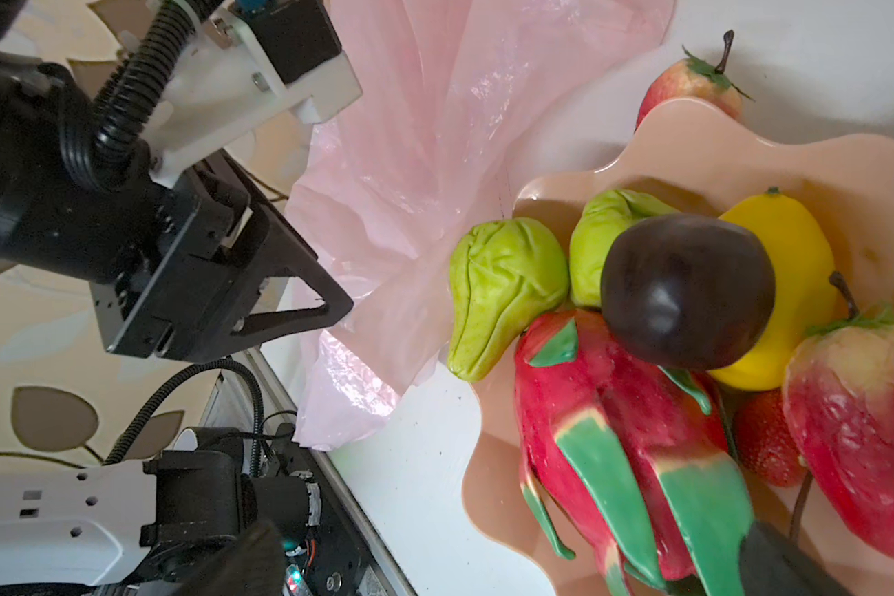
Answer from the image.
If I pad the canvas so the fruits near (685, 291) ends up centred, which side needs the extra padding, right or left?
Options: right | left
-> right
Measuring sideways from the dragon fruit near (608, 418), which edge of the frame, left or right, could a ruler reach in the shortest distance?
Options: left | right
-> right
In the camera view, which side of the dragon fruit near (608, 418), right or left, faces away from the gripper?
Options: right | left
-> right
